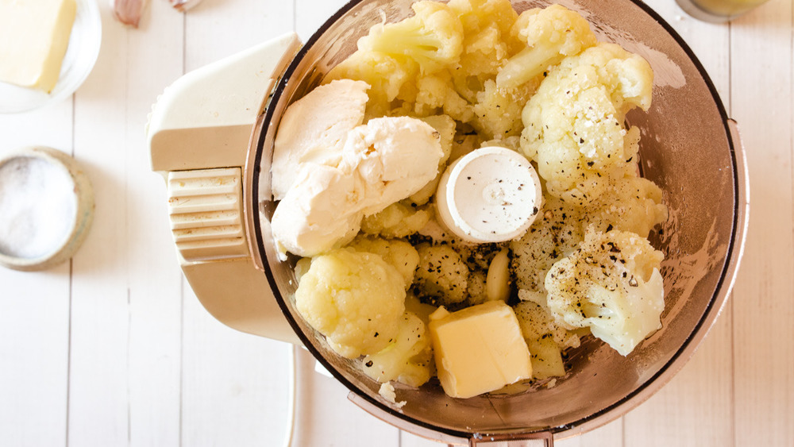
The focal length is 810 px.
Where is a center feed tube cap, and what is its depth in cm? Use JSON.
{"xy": [489, 195], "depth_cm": 31.0}
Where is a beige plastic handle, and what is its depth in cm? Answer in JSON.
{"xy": [216, 185], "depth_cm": 32.7}
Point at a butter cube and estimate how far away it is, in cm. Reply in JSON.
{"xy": [479, 348], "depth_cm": 31.1}
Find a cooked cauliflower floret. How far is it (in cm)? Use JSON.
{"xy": [586, 121], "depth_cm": 29.7}
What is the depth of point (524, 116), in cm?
32.0
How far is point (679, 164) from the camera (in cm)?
33.7
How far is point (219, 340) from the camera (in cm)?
41.2
